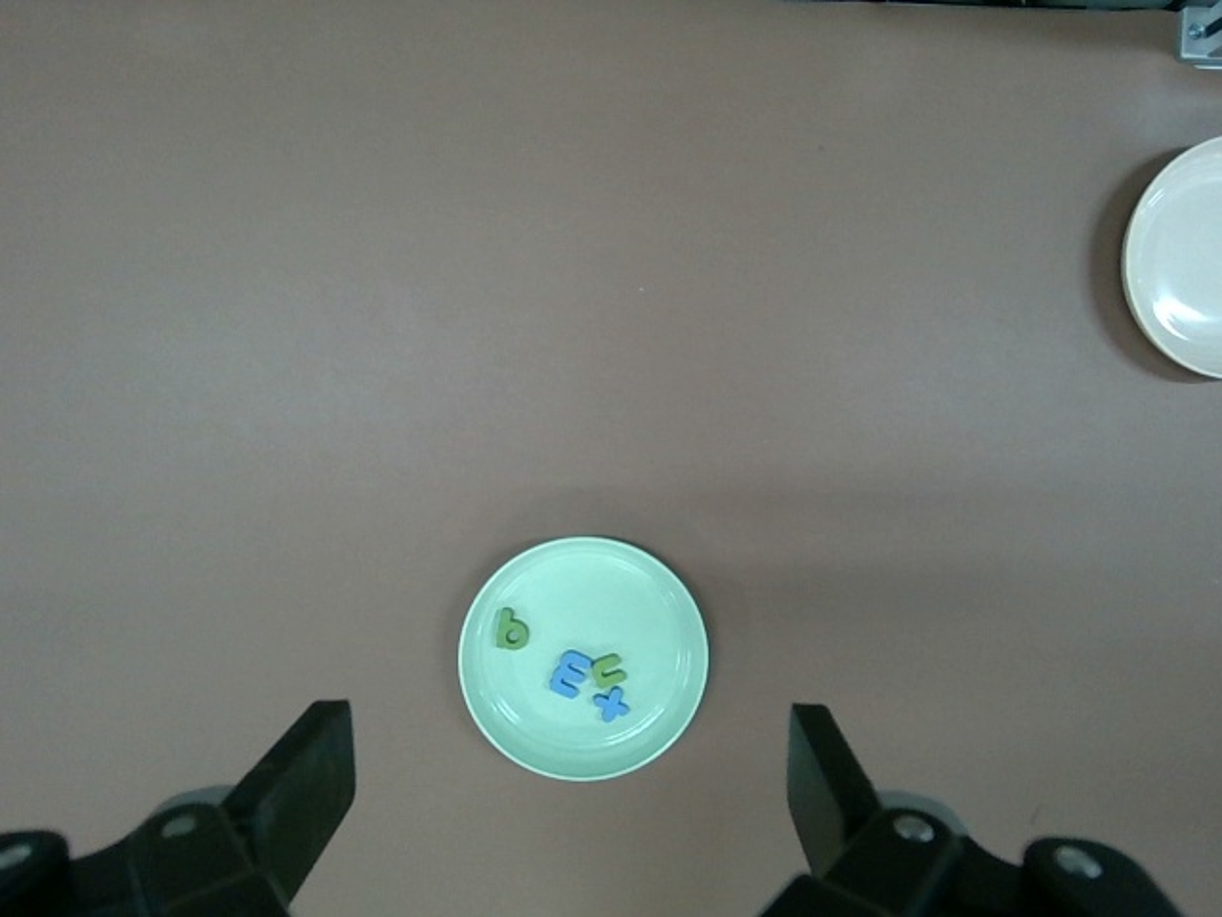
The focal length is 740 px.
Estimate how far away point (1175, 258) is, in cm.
61.6
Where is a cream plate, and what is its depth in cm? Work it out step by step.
Location: (1184, 258)
Edges: (1171, 161), (1171, 360)
Size in pixels = 360 − 161 = 199 px
Real size ≈ 16.1 cm
Distance from the camera = focal length × real size / size in pixels = 740 × 16.1 / 199 = 59.9 cm
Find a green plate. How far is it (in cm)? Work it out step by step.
Location: (650, 585)
Edges: (459, 660), (709, 660)
Size in pixels = 709 − 459 = 250 px
Real size ≈ 20.1 cm
Distance from the camera = focal length × real size / size in pixels = 740 × 20.1 / 250 = 59.5 cm
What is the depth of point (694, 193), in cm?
60.4
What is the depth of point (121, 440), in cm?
59.2
